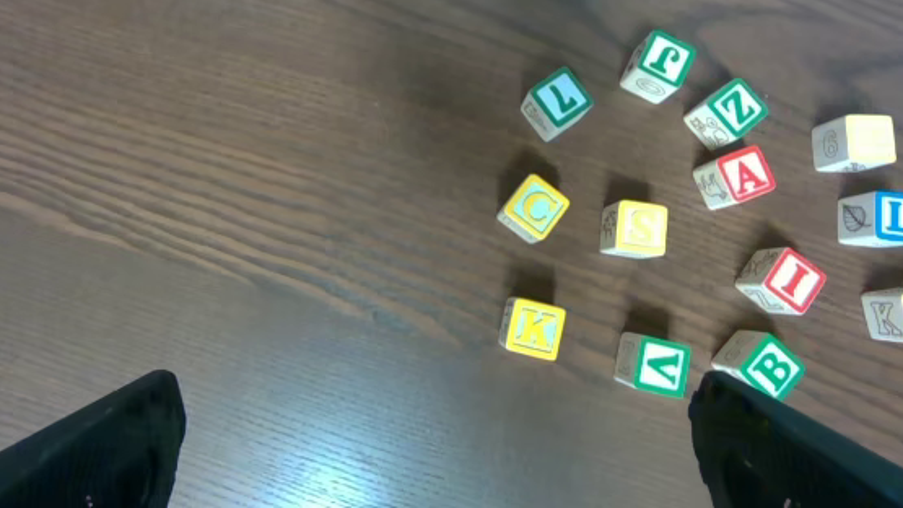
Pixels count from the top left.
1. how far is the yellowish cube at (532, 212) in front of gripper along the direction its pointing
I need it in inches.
8.4 in
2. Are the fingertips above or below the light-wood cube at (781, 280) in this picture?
below
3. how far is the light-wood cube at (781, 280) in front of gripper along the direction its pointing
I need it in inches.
7.6 in
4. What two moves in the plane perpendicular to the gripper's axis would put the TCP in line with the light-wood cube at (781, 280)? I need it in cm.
right by 20.7 cm / down by 10.0 cm
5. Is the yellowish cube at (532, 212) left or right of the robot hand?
right
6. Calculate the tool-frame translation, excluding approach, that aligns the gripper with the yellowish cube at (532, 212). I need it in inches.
right by 2.3 in / down by 2.5 in
